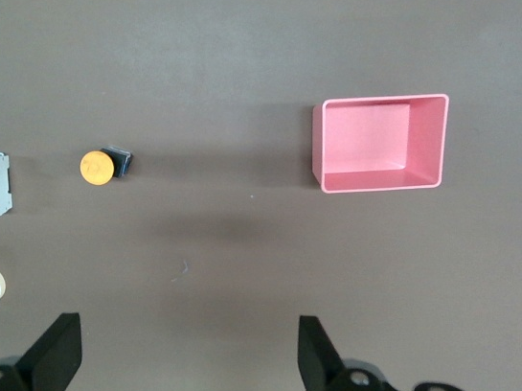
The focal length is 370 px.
to point at the yellow button how must the gripper move in left right and up down
In centimetres, please. Reply in plain English. Answer: About 12.3 centimetres left and 5.6 centimetres up.
How far above or below the gripper's pointing line is the pink box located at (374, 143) in the wrist camera image, in centimetres? Reply in plain English. Answer: 8.4 centimetres up in the wrist view.
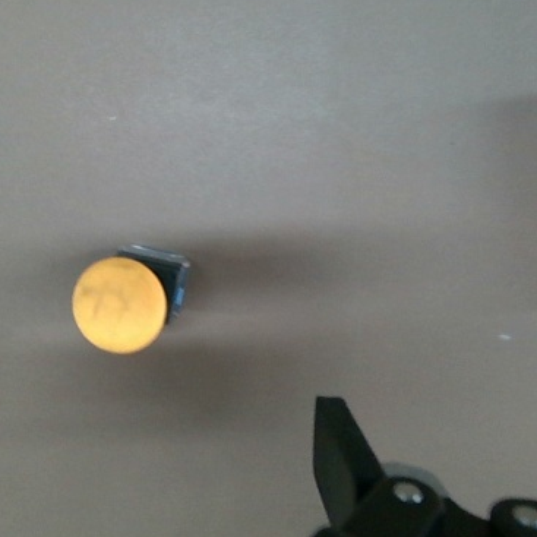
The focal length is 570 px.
to point at the yellow button how must the gripper move in left right and up down
In centimetres, please. Reply in plain English. Answer: About 1.7 centimetres left and 1.2 centimetres up.
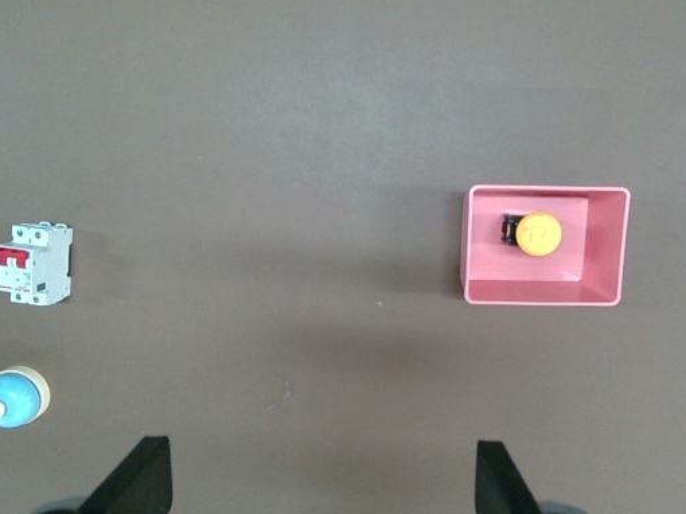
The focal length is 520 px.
to point at the yellow button how must the gripper move in left right and up down
In centimetres, please. Reply in plain English. Answer: About 17.0 centimetres right and 5.4 centimetres up.
